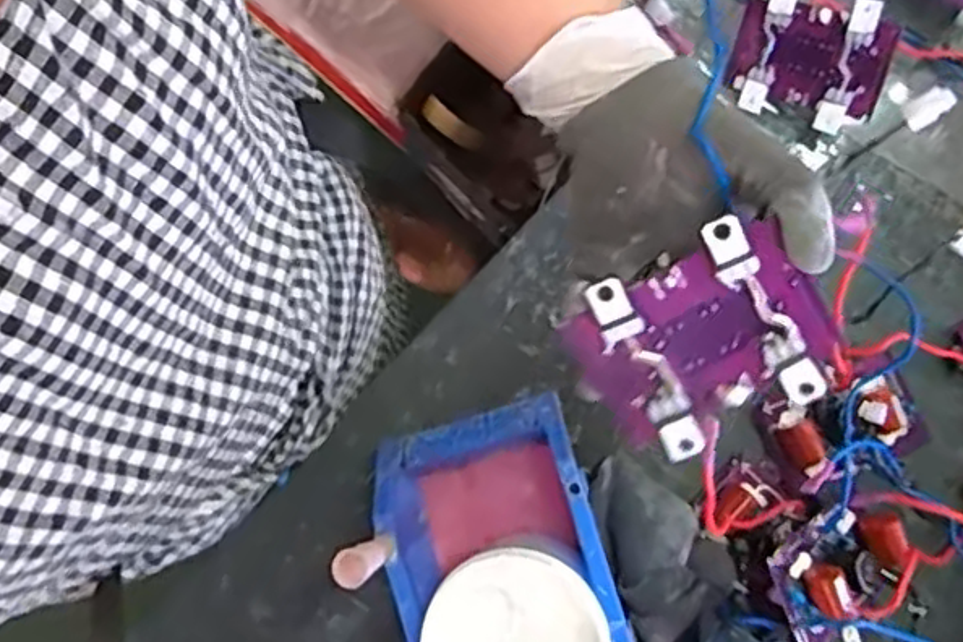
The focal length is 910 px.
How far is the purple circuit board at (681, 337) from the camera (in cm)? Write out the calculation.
Opposite edges: (590, 395), (816, 281)
Actual span ≈ 10.3 cm
Apparent span = √((816 − 590)² + (395 − 281)²) = 253 px
Depth = focal length × actual span ÷ apparent span = 910 × 10.3 ÷ 253 = 37.0 cm
